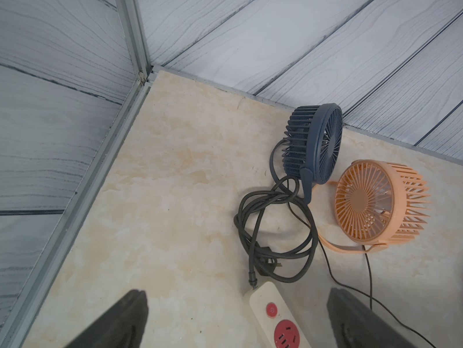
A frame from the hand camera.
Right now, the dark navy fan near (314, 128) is 26.9 centimeters from the gripper tips.
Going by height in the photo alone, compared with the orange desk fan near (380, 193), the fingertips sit lower.
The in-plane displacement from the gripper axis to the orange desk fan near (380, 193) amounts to 21.4 centimeters to the right and 4.9 centimeters down.
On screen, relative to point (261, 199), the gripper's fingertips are lower.
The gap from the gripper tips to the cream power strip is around 22.8 centimeters.
